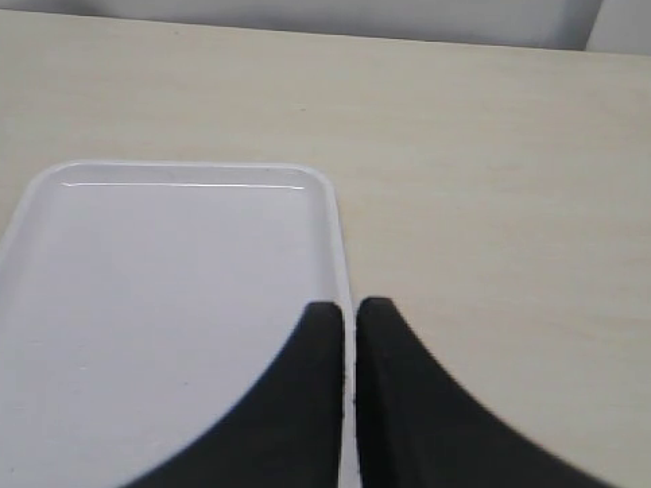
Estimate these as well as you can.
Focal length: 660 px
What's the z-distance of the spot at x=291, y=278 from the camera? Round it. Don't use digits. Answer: Forty-one centimetres
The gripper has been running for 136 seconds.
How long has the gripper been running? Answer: It has been running for 136 seconds.
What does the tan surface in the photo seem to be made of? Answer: It seems to be made of light-coloured wood.
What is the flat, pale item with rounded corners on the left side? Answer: A white tray
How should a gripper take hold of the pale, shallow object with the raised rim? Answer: Pinch it firmly by its raised rim and keep it level while lifting.
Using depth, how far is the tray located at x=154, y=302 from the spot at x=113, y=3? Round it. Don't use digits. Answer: Forty-two centimetres
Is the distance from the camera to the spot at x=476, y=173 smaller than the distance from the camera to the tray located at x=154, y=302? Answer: No
